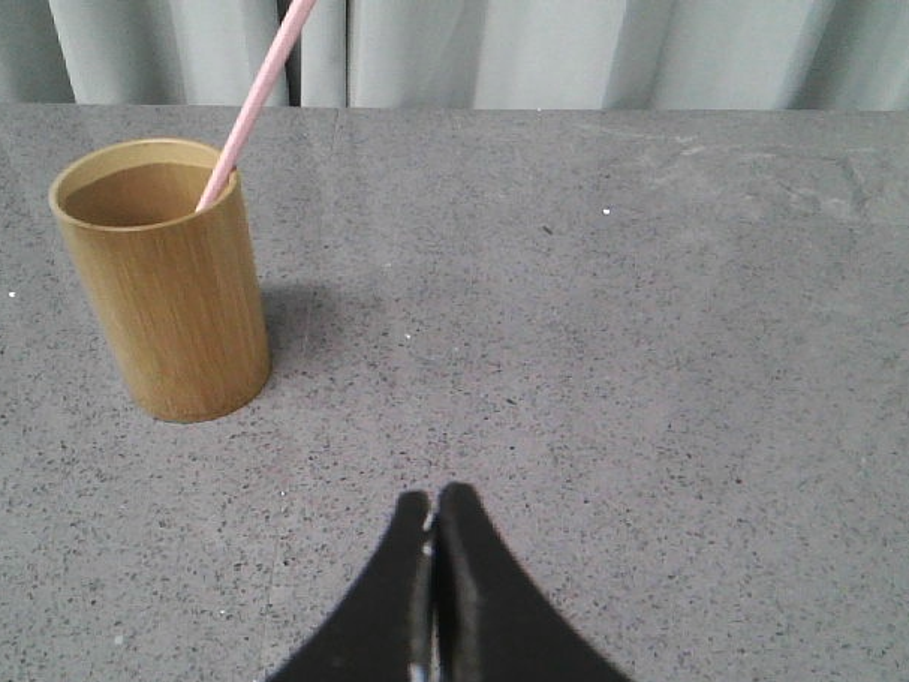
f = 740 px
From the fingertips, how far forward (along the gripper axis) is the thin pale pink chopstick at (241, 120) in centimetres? 24.9 cm
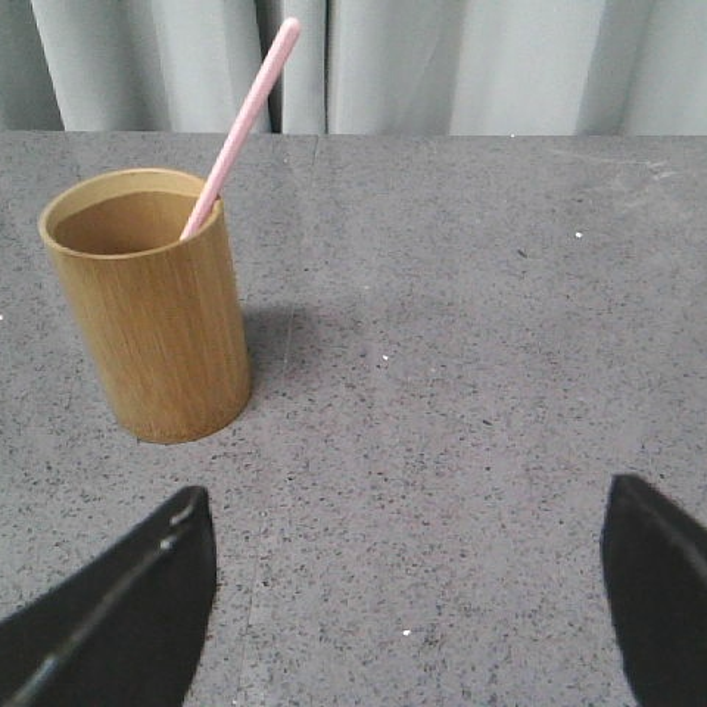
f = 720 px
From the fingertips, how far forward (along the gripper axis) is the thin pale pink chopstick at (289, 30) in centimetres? 23.9 cm
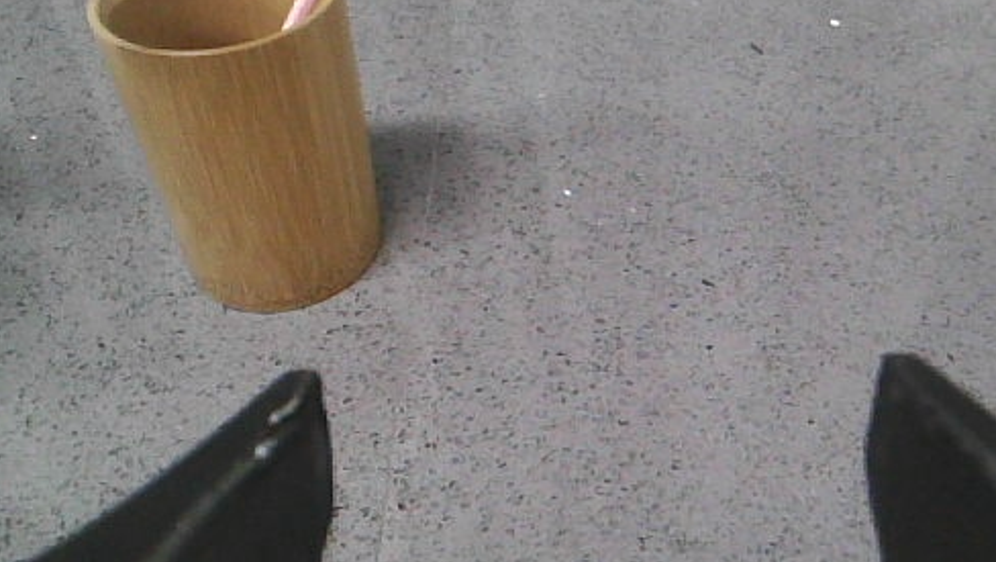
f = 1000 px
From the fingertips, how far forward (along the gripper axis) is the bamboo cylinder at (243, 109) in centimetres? 21.9 cm
